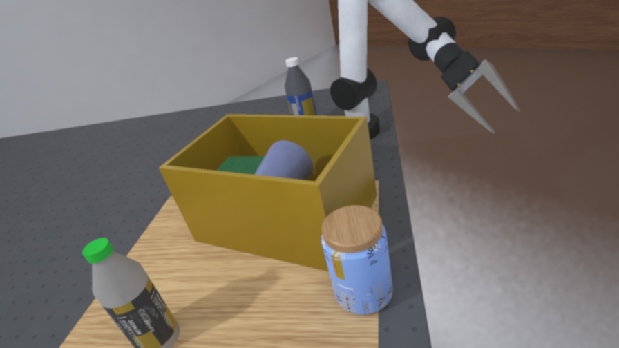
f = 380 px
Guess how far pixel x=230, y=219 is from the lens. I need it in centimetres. 63
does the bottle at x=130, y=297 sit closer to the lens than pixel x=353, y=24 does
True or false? True
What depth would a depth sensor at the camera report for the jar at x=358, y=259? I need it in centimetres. 45
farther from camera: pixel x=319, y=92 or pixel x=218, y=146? pixel x=319, y=92
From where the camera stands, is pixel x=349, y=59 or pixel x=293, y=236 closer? pixel x=293, y=236
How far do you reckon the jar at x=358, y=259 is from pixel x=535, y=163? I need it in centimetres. 178
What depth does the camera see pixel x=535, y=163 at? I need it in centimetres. 188
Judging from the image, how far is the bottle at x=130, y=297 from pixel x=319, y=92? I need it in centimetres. 92
